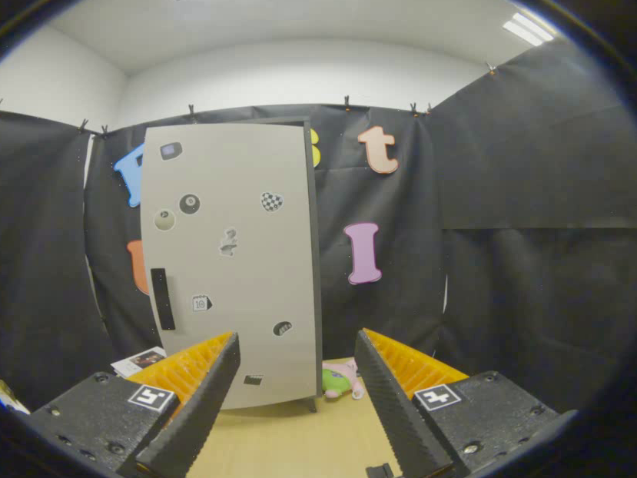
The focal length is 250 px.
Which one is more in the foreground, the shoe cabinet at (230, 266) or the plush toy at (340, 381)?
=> The shoe cabinet.
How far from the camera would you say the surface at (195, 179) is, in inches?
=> ~17.2in.
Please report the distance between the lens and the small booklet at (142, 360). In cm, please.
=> ~67.8cm.
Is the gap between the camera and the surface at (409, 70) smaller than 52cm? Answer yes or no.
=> No.
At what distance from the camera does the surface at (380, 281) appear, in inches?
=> ~46.0in.
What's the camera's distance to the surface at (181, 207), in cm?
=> ~42.6cm.
